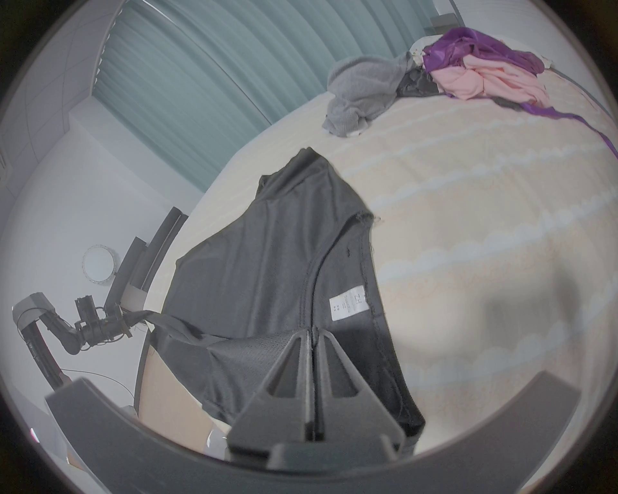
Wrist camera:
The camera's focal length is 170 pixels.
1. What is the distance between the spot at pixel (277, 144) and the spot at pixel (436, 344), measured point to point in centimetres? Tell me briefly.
That's roughly 65.0 cm.
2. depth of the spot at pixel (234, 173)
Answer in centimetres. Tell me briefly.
71.3 cm from the camera.
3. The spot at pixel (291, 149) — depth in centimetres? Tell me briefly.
Somewhere near 40.9 cm.
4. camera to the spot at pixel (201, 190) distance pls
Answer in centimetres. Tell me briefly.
227.9 cm from the camera.
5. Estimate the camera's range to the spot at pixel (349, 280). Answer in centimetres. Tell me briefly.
I'd estimate 13.8 cm.
